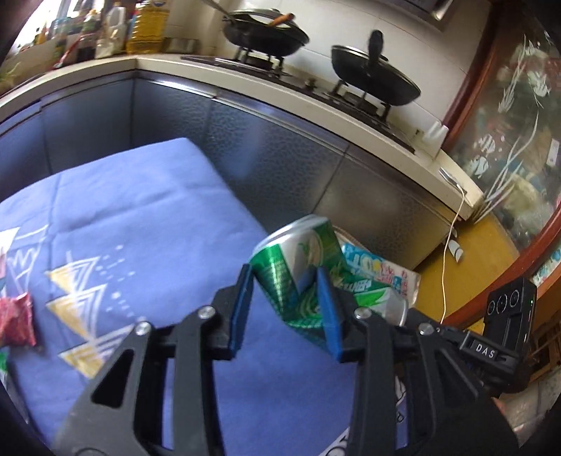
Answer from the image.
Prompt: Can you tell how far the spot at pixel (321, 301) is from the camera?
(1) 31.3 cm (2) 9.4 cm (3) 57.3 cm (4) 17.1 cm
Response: (2)

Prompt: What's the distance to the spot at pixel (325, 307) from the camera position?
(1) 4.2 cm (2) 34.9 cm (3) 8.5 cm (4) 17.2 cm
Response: (3)

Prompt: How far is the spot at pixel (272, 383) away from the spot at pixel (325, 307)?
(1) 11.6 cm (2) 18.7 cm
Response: (1)

